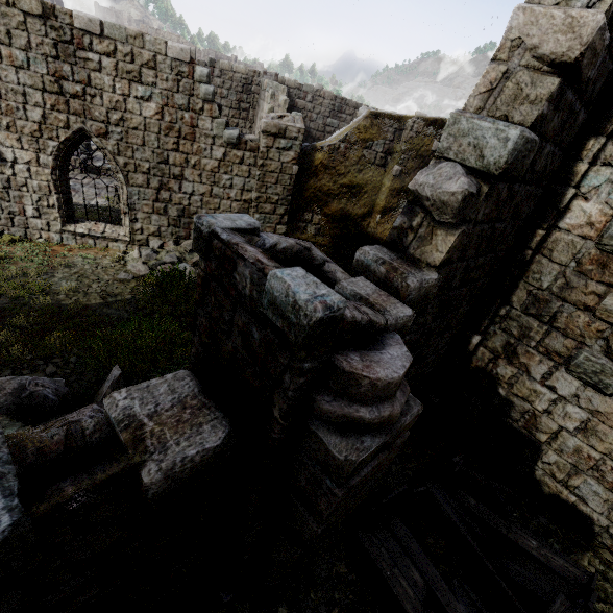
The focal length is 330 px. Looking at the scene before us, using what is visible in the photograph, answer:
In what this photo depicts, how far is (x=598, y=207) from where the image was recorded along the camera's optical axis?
4827 mm

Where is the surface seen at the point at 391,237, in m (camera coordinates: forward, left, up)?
(3.70, -0.95, 0.76)

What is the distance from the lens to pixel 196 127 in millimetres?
10491

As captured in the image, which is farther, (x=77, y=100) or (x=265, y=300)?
(x=77, y=100)

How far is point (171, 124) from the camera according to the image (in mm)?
10344

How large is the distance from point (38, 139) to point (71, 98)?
160 cm

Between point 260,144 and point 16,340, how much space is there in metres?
8.46

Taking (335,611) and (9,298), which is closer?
(335,611)

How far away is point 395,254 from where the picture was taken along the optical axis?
3.61 meters

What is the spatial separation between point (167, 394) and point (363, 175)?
454 inches

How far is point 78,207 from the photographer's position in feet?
48.7

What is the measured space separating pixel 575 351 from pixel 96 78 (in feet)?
42.9

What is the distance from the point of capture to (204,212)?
1192cm

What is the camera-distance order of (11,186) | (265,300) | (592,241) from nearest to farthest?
(265,300), (592,241), (11,186)

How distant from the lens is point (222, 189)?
457 inches

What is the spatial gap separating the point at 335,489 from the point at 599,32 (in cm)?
439

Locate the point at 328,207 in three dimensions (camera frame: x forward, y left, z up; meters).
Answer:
(12.56, -0.86, 3.67)

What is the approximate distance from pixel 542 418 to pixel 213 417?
6.07 metres

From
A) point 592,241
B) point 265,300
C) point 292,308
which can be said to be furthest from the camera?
point 592,241

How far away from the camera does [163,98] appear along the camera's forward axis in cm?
997

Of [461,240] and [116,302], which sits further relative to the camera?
[116,302]

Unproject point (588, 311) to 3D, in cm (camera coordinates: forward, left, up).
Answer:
(511, -438, -8)

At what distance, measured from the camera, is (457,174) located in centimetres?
316
